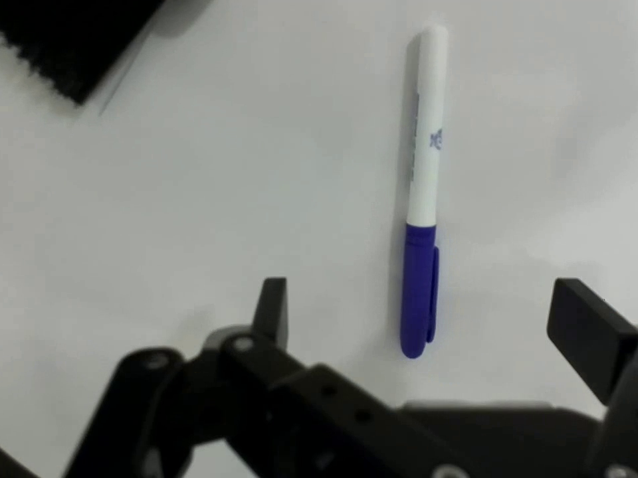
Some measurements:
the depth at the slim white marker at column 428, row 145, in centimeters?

About 19.5 cm

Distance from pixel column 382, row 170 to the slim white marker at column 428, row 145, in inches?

About 0.8 in

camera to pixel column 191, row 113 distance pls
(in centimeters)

About 19.4 cm

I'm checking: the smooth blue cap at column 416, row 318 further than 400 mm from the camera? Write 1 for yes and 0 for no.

0

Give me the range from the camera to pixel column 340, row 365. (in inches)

About 9.3 in

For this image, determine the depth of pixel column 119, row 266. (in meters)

About 0.216 m

